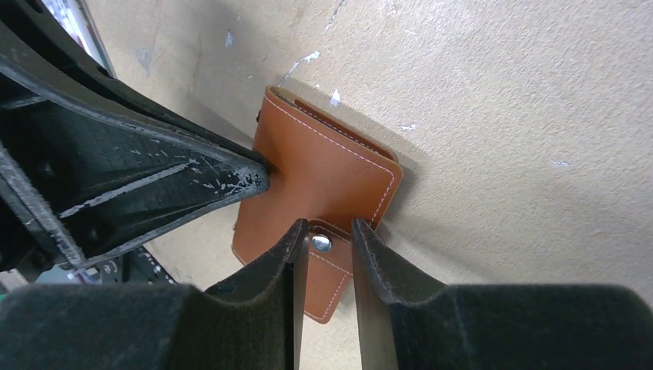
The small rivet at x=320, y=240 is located 12 millimeters from the end effector's fingertips.
